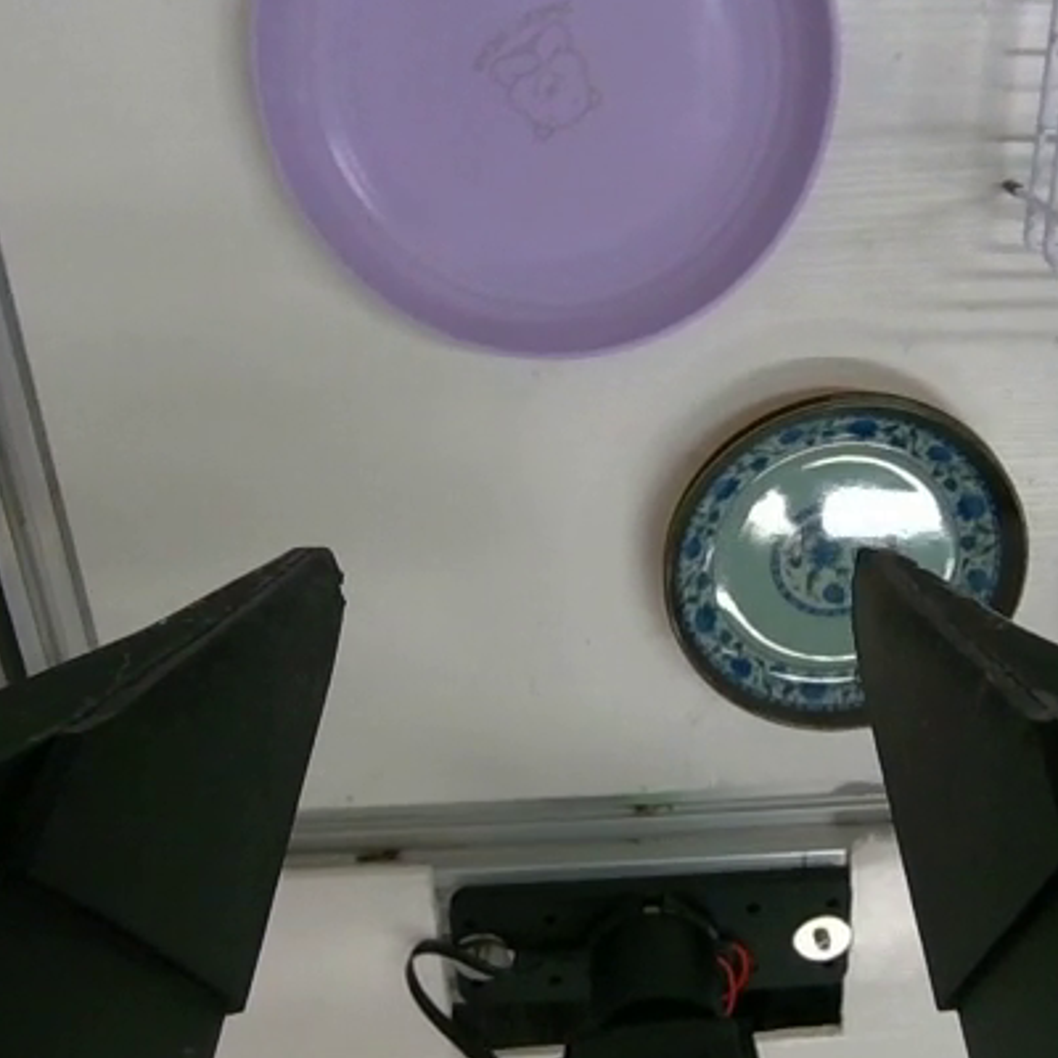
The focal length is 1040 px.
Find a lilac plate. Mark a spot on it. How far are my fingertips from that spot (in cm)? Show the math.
Where the fingertips would meet: at (588, 569), depth: about 14.9 cm
Lilac plate: at (548, 56), depth: about 37.0 cm
Forward = object depth - fingertip depth = 37.0 - 14.9 = 22.1 cm
Right of the fingertips: about -2.3 cm
Down from the fingertips: about -16.0 cm
Straight-line distance = sqrt(forward^2 + right^2 + down^2) = sqrt(22.1^2 + (-2.3)^2 + (-16.0)^2) = 27.4 cm
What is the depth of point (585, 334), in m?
0.40
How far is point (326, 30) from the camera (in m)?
0.36
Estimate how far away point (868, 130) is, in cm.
38.5
